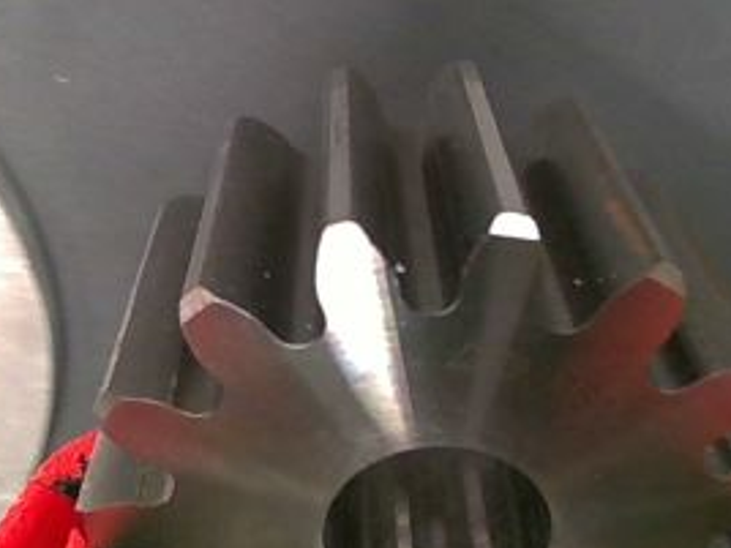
[request] What distance is the larger gear at (366, 363) from the camera at? A rough figure will do.
[reply] About 68 mm from the camera.
[request] Is the point at (75, 508) less than 30 mm out from the lens?
[reply] No.
[request] What margin of depth does the point at (557, 58) have over the point at (170, 519)? A rough figure will do.
[reply] Estimated 87 mm.
